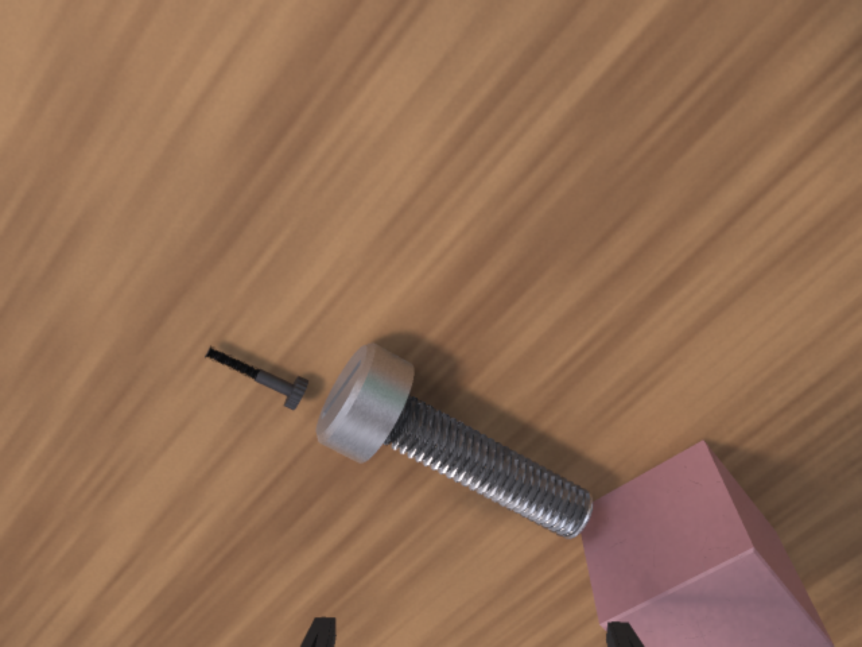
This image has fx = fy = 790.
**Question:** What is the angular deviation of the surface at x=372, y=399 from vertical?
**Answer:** 52 deg

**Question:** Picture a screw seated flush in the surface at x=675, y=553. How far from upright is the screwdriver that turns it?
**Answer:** 90 deg

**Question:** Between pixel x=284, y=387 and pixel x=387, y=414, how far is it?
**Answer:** 2.9 cm

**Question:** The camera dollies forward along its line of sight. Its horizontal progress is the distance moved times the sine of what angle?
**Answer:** 28 deg

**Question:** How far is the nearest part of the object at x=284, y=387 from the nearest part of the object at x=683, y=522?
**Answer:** 7.1 cm

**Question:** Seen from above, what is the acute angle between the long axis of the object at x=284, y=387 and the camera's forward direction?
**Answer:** 63 deg

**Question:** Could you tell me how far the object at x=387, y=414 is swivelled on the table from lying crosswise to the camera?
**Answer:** 33 deg

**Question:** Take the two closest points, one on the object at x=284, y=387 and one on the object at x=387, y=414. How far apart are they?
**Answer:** 0.5 cm

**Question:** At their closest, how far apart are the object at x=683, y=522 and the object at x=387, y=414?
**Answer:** 0.6 cm

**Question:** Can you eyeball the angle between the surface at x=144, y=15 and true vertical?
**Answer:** 90 deg

